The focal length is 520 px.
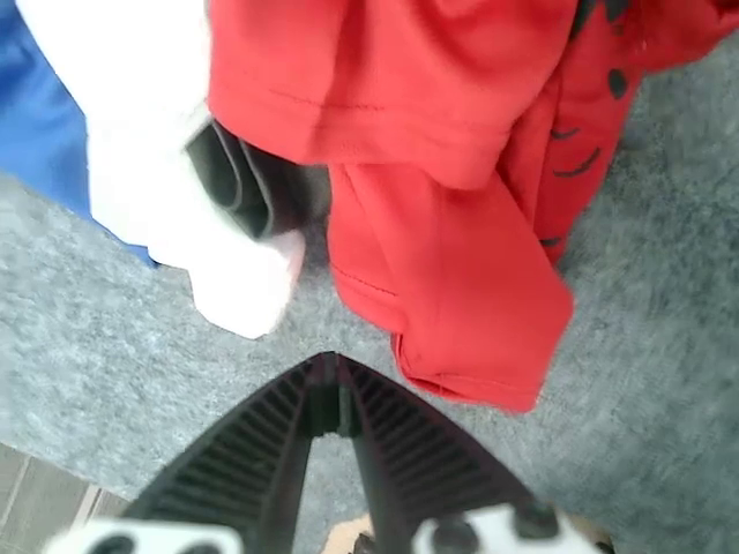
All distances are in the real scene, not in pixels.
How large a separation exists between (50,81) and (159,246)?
7.4 cm

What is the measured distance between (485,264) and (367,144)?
0.174 feet

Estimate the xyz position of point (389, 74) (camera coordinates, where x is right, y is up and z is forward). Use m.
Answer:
(0.006, 0.059, 0.151)

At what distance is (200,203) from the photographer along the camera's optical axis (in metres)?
0.170

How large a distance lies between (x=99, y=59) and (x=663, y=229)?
20.8 cm

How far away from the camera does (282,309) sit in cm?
18.3

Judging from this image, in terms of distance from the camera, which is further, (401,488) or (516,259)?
(516,259)

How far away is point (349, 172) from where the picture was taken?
0.533 ft

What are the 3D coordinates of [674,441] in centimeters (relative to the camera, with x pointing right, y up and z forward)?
(13.2, -7.0, 22.5)

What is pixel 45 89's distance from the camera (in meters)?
0.194

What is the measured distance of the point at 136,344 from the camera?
230 millimetres

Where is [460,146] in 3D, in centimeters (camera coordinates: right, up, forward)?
(2.6, 3.8, 14.9)

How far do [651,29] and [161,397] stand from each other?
23.5cm

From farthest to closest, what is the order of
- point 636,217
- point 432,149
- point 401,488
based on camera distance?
point 636,217 → point 432,149 → point 401,488

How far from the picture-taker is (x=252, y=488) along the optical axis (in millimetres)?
87

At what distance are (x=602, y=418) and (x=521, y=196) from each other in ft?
0.364

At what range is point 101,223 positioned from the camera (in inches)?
6.84

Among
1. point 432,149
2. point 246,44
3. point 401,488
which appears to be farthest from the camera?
point 432,149

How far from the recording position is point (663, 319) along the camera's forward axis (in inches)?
8.48

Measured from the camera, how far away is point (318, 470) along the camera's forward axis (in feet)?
0.786

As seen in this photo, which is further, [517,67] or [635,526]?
[635,526]

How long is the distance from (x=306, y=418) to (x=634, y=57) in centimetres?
15.4

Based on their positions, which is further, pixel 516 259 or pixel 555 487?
pixel 555 487
